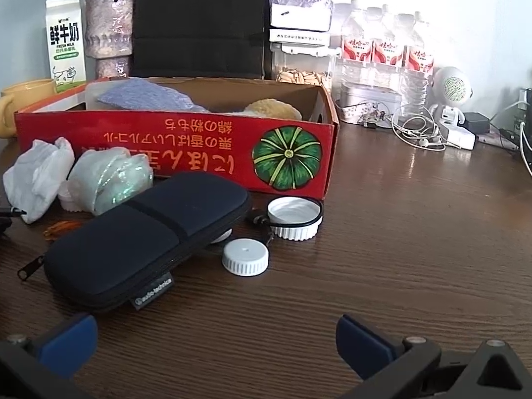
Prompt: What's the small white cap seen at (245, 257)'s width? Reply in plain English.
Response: The estimated width of the small white cap seen at (245, 257) is 0.029 meters.

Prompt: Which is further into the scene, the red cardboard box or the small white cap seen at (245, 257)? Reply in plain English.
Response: Seen from the camera, of the red cardboard box and the small white cap seen at (245, 257) the further one is the red cardboard box.

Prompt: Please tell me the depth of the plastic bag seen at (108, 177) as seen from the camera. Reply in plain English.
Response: The range from the camera to the plastic bag seen at (108, 177) is 0.257 meters.

